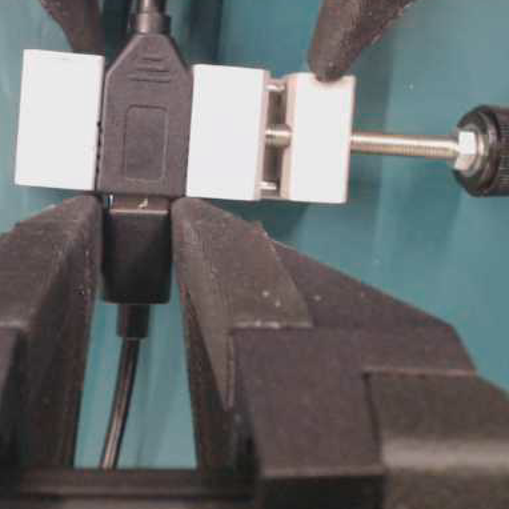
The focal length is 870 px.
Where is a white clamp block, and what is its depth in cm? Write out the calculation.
Pixel: (315, 165)
Edges: (314, 202), (320, 81)
Apparent size = sqrt((320 - 314)^2 + (202 - 81)^2) = 121 px
Actual size: about 2.2 cm
Distance = focal length * actual size / apparent size = 870 * 2.2 / 121 = 15.8 cm
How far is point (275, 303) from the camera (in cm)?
9.2
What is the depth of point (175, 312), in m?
0.18
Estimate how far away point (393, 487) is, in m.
0.07
